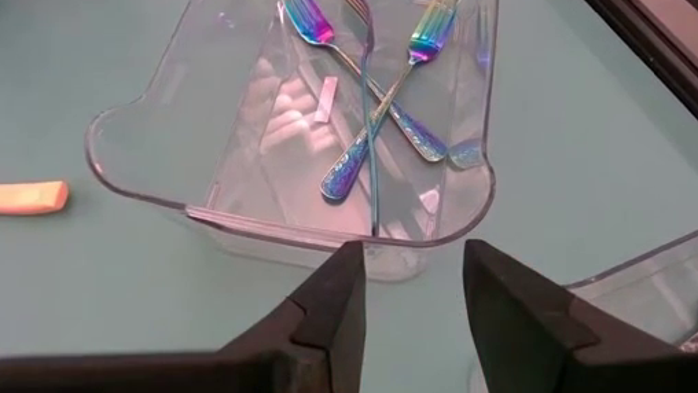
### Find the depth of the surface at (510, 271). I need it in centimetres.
It's roughly 8.4 centimetres from the lens.

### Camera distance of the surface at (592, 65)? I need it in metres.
I'd estimate 0.323 metres.

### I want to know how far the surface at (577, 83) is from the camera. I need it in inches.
Approximately 12.5 inches.

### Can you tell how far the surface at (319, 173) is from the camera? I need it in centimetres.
Roughly 29.2 centimetres.

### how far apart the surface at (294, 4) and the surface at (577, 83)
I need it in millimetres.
It's about 219 millimetres.

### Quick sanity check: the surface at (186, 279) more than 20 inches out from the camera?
No

